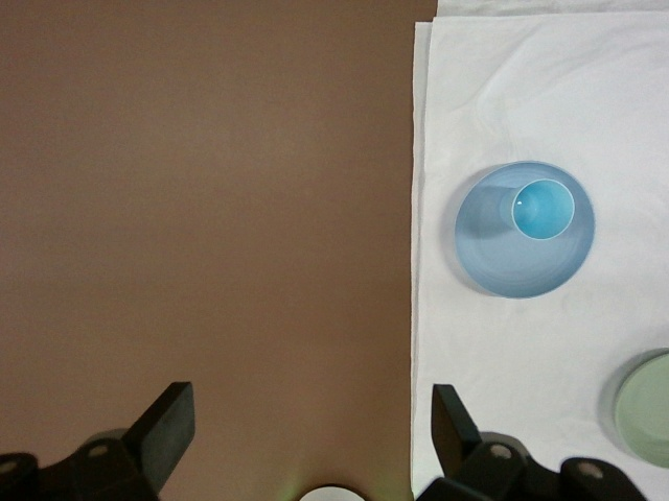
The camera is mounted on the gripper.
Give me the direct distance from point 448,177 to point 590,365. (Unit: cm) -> Roughly 36.6 cm in a straight line.
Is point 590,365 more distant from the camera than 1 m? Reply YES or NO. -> NO
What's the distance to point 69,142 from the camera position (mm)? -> Maybe 616 mm.
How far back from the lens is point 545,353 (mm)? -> 622 mm from the camera.
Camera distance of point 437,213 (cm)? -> Approximately 59.6 cm.
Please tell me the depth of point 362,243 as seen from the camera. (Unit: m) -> Somewhere near 0.614 m.
